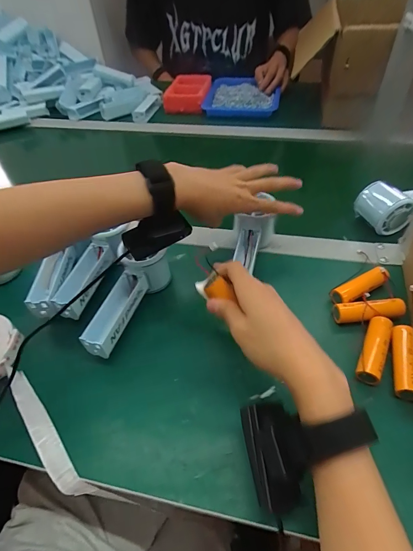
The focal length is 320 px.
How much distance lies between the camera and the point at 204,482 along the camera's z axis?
267 mm

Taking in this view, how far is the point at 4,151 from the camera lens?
0.796m

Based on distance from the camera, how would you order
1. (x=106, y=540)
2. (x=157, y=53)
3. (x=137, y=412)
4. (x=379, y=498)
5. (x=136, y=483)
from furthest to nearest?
(x=157, y=53) > (x=106, y=540) > (x=137, y=412) > (x=136, y=483) > (x=379, y=498)

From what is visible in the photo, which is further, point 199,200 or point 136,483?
point 199,200

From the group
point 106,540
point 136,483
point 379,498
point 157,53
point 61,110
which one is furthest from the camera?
point 157,53

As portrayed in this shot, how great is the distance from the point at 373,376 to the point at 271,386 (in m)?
0.095

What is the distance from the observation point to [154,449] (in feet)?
0.957

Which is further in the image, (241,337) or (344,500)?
(241,337)

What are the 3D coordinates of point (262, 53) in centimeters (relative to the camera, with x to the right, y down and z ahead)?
(17.2, -68.1, 97.7)

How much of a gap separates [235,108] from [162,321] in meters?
0.572

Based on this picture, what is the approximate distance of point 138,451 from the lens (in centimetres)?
29.1

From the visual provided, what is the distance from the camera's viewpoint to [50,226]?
0.894 ft

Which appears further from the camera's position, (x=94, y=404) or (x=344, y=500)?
(x=94, y=404)

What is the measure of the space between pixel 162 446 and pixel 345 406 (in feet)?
0.561

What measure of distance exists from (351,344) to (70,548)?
0.373 m

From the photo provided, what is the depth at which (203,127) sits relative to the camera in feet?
2.333

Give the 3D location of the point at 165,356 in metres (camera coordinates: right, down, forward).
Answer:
(-0.046, 0.092, 0.359)

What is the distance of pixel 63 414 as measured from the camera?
316mm

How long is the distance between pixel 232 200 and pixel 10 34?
914 millimetres

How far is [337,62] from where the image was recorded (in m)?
0.577

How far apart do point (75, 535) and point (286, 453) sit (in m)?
0.294

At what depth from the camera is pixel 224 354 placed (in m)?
0.344

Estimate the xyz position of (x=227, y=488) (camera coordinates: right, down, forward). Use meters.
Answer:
(0.018, 0.175, 0.263)
